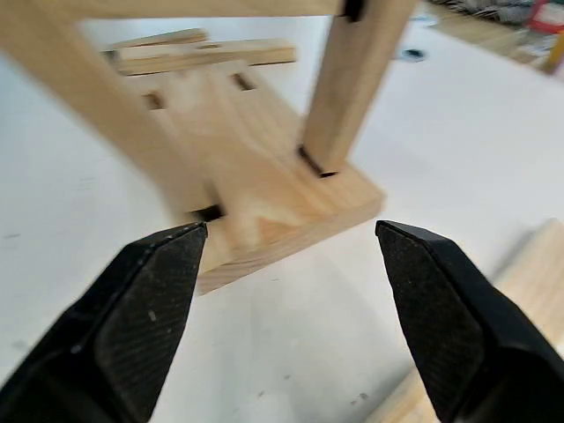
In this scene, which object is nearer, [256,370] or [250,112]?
[256,370]

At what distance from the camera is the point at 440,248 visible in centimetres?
6.8

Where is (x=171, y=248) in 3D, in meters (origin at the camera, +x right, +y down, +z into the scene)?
(-0.033, 0.008, 0.075)

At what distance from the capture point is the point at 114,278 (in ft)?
0.195

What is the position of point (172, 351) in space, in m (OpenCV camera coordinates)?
(-0.032, 0.036, 0.074)

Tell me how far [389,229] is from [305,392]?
0.321 ft

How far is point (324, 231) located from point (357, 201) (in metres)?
0.032

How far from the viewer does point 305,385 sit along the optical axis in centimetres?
13.8

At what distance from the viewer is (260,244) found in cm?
16.6

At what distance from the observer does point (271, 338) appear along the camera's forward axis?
151 millimetres

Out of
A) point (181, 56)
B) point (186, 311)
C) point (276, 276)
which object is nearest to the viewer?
point (186, 311)

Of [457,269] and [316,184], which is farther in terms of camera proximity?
[316,184]

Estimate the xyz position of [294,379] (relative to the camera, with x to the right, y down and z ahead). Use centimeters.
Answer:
(0.3, 8.4, 13.9)

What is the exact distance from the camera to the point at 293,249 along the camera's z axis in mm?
183

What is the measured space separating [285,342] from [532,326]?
0.121 meters

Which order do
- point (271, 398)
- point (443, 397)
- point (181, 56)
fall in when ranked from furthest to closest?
point (181, 56)
point (271, 398)
point (443, 397)

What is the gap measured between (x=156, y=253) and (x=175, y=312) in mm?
20

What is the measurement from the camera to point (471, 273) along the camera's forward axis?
6.1cm

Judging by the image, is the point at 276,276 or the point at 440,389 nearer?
the point at 440,389

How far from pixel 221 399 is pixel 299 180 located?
5.65 inches

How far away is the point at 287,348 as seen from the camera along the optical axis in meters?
0.149

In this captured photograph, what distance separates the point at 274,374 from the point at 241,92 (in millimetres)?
261

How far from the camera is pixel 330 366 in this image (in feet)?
0.472
